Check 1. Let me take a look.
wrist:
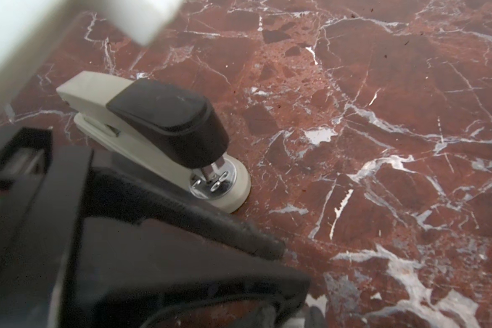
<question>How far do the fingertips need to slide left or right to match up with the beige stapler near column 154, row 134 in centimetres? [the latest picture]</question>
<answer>5.9 cm left</answer>
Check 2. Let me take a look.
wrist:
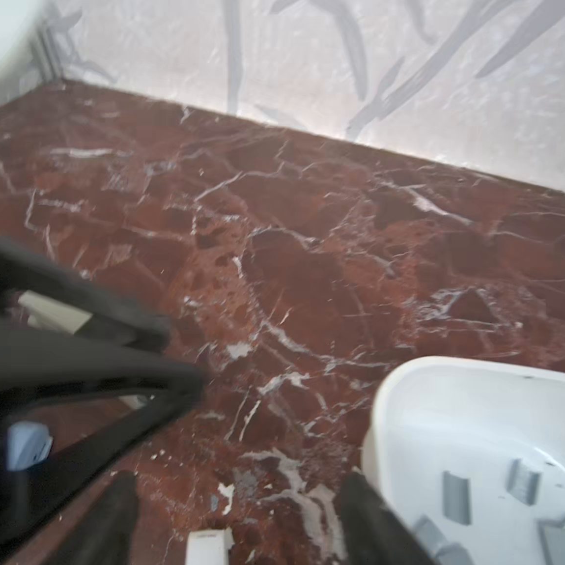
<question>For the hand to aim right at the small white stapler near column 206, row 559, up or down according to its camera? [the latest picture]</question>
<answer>down</answer>
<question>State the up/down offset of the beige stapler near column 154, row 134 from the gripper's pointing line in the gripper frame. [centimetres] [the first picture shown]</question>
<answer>3.7 cm up</answer>
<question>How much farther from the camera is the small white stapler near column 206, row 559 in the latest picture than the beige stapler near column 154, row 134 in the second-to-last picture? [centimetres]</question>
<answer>5.2 cm</answer>
